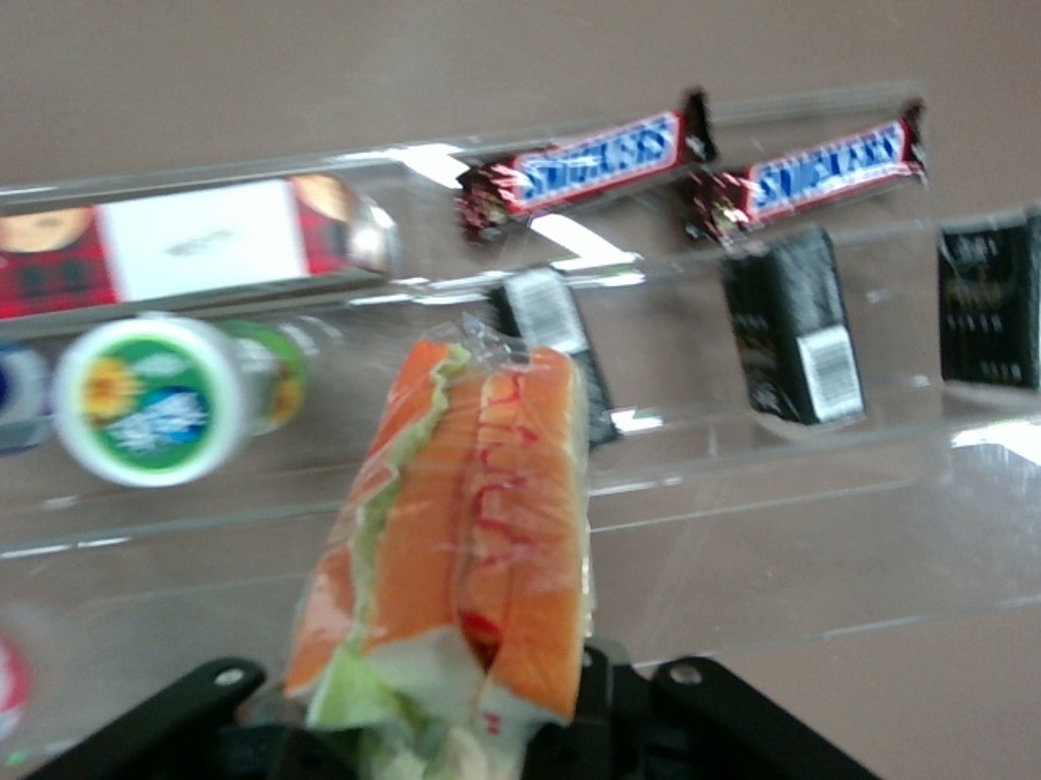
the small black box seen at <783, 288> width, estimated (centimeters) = 4.6
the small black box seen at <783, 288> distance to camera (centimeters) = 23.6
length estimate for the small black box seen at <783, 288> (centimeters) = 7.2
